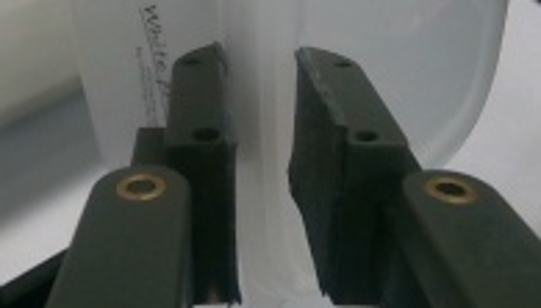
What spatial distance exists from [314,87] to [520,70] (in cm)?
39.0

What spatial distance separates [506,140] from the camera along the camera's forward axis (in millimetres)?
389

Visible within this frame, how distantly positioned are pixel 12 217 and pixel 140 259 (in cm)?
20.5

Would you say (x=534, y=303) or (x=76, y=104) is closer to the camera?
(x=534, y=303)

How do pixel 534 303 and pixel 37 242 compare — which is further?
pixel 37 242

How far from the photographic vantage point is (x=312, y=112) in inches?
3.95

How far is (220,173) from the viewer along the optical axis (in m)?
0.083

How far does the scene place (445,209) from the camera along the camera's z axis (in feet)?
0.245

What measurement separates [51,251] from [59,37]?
116mm

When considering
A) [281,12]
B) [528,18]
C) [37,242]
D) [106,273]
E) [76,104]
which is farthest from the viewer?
[528,18]

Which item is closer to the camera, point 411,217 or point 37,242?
point 411,217

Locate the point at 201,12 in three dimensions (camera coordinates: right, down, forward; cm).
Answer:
(-1.7, -3.4, 14.0)

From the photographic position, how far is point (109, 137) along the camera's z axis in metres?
0.183

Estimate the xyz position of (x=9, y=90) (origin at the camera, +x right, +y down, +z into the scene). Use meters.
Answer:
(-0.120, -0.029, 0.267)

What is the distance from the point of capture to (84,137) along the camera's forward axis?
0.281 meters

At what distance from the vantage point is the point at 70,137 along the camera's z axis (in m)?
0.279

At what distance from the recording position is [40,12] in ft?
0.998

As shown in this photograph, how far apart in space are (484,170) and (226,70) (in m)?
0.280

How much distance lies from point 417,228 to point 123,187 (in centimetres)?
3.6

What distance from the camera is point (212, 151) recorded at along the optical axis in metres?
0.082

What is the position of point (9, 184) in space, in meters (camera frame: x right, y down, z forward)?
(-0.113, 0.013, 0.252)

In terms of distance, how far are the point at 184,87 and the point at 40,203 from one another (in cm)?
17.8

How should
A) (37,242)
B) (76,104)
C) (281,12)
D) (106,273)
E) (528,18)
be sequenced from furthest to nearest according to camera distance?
(528,18) → (76,104) → (37,242) → (281,12) → (106,273)
